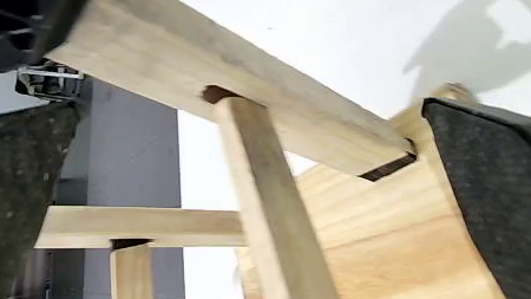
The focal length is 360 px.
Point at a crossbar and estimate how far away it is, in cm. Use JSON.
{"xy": [268, 242], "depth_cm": 10.8}
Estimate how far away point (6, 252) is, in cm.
7.0
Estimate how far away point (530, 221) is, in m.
0.06
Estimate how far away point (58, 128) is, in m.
0.08
